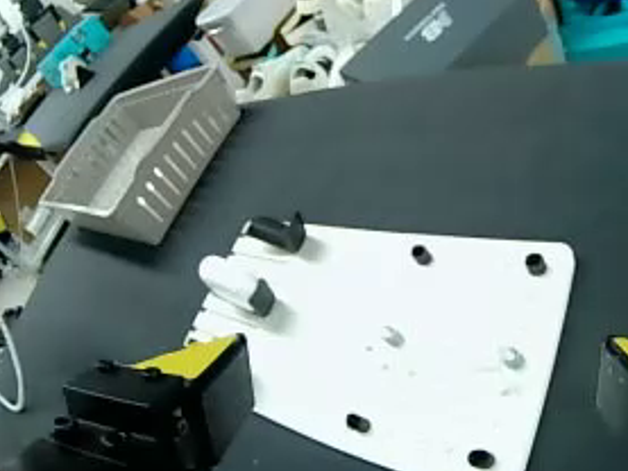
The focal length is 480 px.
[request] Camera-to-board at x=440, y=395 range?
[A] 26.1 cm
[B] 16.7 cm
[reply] A
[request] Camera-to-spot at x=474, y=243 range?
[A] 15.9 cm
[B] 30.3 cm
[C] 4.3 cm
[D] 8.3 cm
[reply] B
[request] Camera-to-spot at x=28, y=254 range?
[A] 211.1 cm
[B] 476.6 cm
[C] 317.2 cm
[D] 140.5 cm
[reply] C
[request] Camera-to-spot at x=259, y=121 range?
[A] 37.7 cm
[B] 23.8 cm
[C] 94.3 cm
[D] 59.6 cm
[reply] D
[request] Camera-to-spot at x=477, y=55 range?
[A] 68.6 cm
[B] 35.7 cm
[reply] A
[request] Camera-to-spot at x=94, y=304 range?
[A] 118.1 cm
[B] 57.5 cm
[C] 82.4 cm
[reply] B
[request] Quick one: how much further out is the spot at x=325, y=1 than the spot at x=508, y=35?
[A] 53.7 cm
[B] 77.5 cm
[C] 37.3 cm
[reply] C
